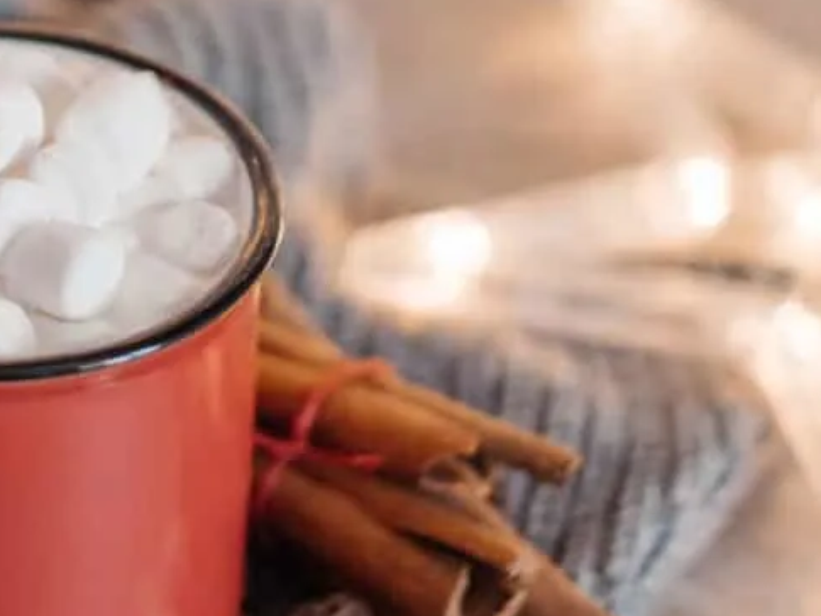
For the log: distance between the cinnamon stick at (x=363, y=417) and pixel (x=95, y=495) (centimeters)? Tell me briefly. Roughly 7.5 cm.
Depth to the mug rim, please. Use centimeters. Tell me briefly. 60.0 cm from the camera.
What's the distance to the cinnamon stick at (x=363, y=417) from the camera position (centimeters)? Answer in a sentence. The cinnamon stick at (x=363, y=417) sits about 67.8 cm away.
